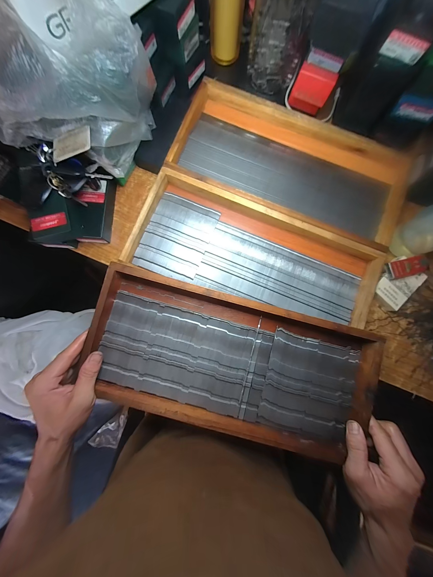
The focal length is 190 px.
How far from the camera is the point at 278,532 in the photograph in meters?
0.200

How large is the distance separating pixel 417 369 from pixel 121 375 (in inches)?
20.41

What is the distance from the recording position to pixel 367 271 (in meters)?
0.355

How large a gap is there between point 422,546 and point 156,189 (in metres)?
1.654

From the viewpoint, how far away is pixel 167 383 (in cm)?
30.5

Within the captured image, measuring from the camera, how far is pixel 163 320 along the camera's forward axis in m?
0.313

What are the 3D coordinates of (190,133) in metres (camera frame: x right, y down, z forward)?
(-0.051, -0.308, 0.386)

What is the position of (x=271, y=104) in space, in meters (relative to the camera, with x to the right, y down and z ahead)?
(0.105, -0.349, 0.368)

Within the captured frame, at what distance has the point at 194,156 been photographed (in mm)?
383

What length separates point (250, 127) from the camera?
0.406 metres

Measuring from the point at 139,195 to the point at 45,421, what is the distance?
38.6 cm

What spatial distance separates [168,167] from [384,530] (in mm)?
610

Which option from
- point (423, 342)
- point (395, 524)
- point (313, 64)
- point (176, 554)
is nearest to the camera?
point (176, 554)

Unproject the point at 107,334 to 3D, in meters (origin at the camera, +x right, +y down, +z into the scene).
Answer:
(-0.174, 0.074, 0.309)

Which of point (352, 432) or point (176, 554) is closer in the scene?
point (176, 554)

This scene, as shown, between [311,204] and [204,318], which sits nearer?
[204,318]

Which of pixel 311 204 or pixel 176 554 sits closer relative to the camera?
pixel 176 554

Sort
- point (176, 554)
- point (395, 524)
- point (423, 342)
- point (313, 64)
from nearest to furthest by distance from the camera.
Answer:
point (176, 554) → point (395, 524) → point (313, 64) → point (423, 342)

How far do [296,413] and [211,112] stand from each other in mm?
583

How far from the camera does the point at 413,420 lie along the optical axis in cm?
119.9

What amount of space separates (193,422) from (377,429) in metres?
0.258

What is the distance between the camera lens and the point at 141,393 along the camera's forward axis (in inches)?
11.81

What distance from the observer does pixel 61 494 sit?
0.268 m
